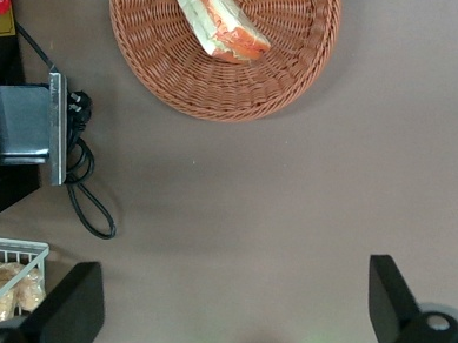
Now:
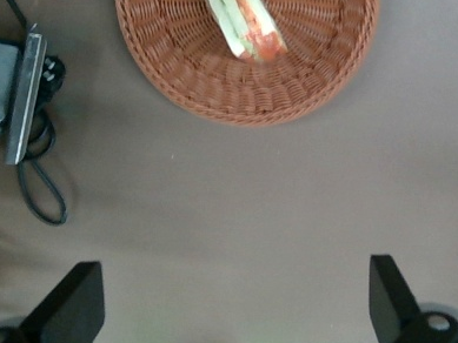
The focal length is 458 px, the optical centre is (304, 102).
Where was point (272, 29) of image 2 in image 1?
[236, 26]
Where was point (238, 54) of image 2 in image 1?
[211, 53]
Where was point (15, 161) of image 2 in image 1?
[59, 182]
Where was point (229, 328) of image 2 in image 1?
[277, 318]
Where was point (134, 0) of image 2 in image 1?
[130, 29]
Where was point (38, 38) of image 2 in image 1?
[57, 75]
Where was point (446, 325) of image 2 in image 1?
on the gripper
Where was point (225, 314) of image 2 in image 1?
[271, 304]
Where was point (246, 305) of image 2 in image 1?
[289, 294]
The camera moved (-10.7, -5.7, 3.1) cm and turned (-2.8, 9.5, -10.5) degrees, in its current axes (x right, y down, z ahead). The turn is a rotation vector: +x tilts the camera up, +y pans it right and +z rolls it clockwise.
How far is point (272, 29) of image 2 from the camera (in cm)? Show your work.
Match in image 1: (236, 26)
Lens distortion: small
With the camera's turn undone = (236, 26) rotated by (2.8, -9.5, 10.5) degrees = (173, -19)
Shift in x = 173 - 272 = -99 px
Pixels from centre = 173 - 304 = -131 px
Depth = (focal length * move right - pixels from centre * move ahead) / shift = (458 * (-10.7) - (-131) * 3.1) / (-99) = (-4900.6 - (-406.1)) / (-99) = -4494.5 / (-99) = 45.4 cm
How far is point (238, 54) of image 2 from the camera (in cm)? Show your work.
Match in image 1: (211, 53)
Lens distortion: small
With the camera's turn undone = (211, 53) rotated by (2.8, -9.5, 10.5) degrees = (141, 3)
Shift in x = 141 - 238 = -97 px
Pixels from centre = 141 - 304 = -163 px
Depth = (focal length * move right - pixels from centre * move ahead) / shift = (458 * (-10.7) - (-163) * 3.1) / (-97) = (-4900.6 - (-505.3)) / (-97) = -4395.3 / (-97) = 45.3 cm
